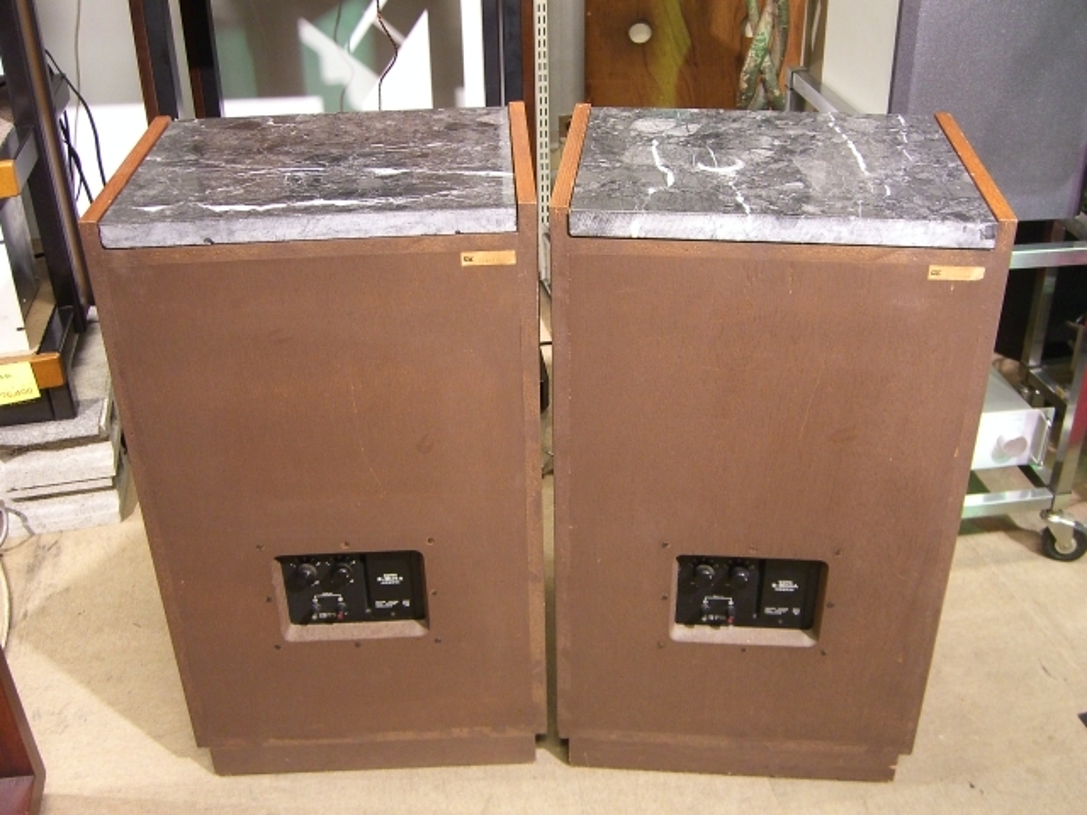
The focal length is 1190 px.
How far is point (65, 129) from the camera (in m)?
2.380
